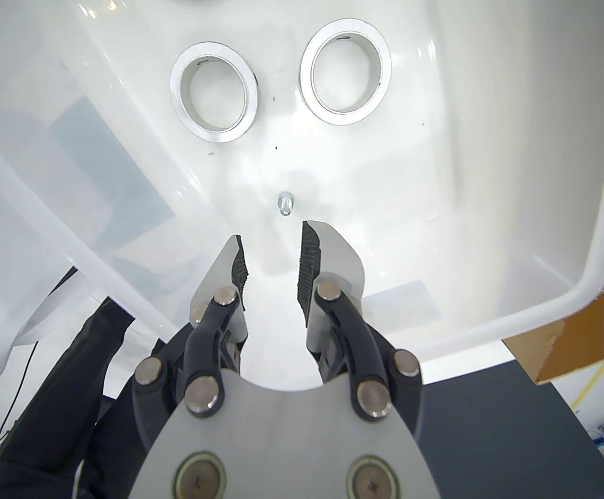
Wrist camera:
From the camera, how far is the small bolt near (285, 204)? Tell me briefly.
Close to 6.5 inches.
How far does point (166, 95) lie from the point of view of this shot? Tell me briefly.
Approximately 5.3 inches.
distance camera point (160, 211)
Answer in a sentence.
Its depth is about 6.8 inches.
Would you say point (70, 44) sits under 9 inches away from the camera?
yes
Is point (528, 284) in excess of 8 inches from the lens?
no
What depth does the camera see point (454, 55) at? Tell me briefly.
4.8 inches from the camera.
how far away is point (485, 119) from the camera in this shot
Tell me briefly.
Roughly 5.5 inches.
